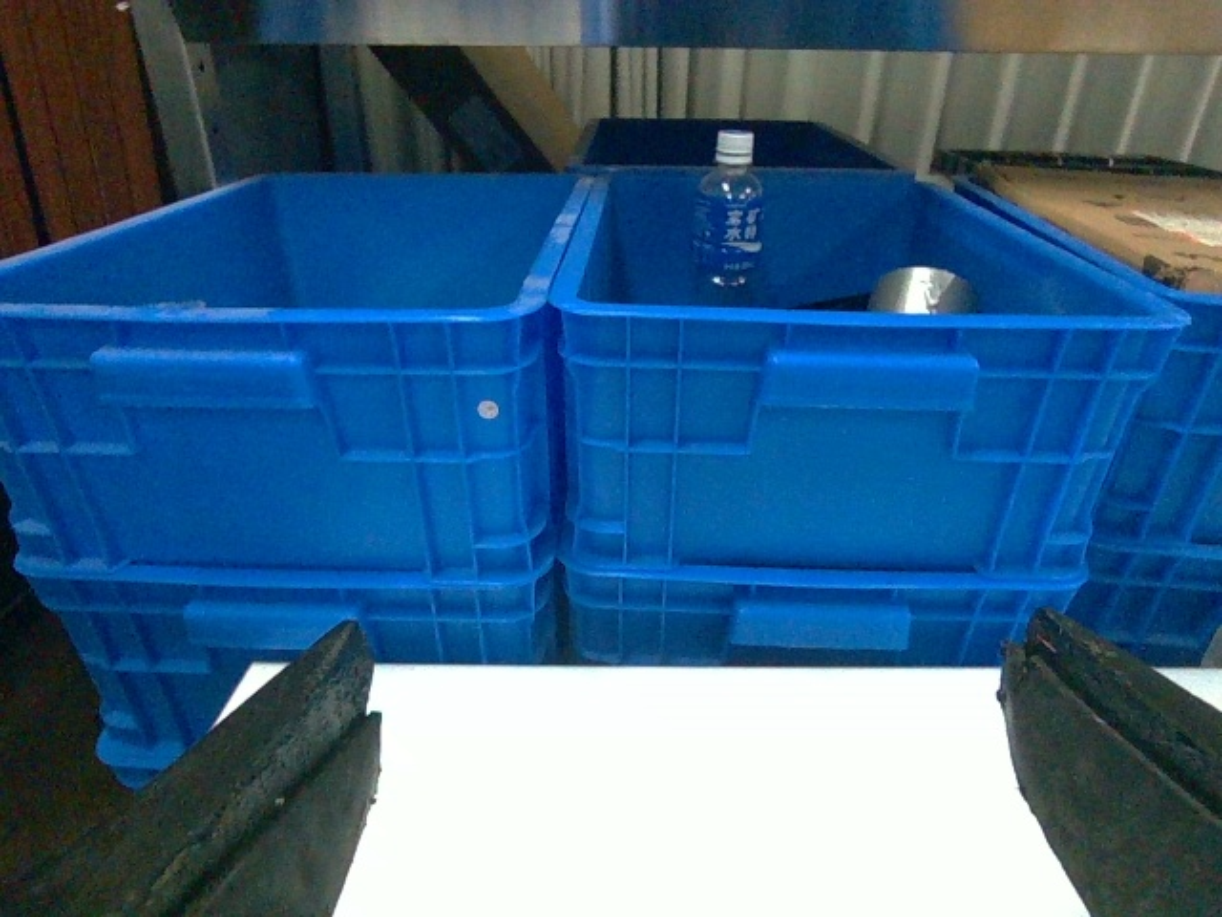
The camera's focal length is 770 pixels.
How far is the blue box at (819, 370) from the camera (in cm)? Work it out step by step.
Actual size ≈ 29.7 cm
Edge pixels: (566, 365), (1154, 378)
Apparent size = sqrt((1154 - 566)^2 + (378 - 365)^2) = 588 px
Distance from the camera = focal length * actual size / apparent size = 770 * 29.7 / 588 = 38.9 cm
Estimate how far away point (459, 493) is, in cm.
40.7
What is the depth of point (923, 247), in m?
0.710
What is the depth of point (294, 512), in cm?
41.6
